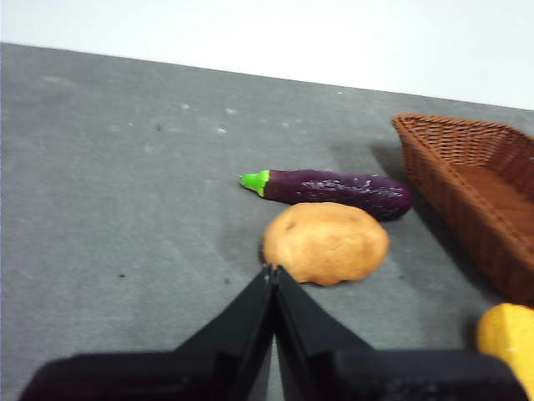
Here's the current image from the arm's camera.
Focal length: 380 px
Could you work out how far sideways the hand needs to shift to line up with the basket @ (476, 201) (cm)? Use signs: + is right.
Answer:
17.0
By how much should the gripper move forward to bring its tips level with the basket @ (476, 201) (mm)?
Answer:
185
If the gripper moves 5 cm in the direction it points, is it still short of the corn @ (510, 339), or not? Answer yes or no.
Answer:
Yes
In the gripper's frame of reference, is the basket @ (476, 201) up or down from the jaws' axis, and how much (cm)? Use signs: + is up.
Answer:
-4.1
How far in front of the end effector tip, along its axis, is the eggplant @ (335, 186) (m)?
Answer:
0.231
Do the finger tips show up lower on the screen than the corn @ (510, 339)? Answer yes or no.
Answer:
No
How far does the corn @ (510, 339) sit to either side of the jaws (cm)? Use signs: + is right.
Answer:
14.6
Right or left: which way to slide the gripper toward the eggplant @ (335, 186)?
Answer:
right
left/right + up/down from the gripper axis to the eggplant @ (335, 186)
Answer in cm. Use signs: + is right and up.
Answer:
[5.9, -4.2]
